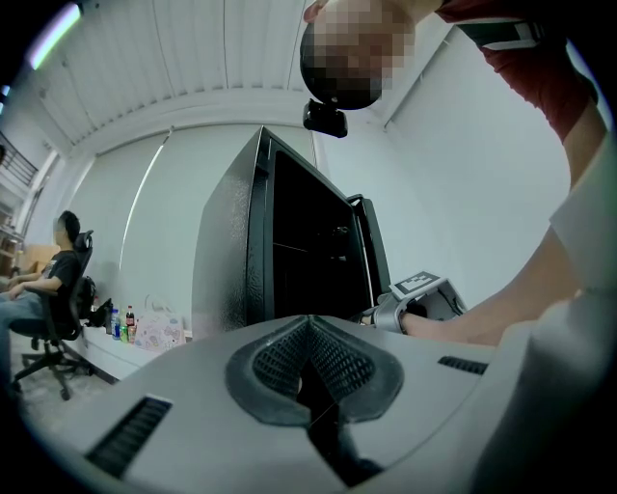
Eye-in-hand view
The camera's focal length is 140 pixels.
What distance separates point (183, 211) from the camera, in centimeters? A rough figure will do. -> 98
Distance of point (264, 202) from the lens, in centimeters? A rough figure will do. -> 19
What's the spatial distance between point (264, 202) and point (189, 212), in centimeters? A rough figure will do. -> 124
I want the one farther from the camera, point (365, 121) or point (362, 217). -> point (365, 121)
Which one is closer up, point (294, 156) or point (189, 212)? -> point (294, 156)
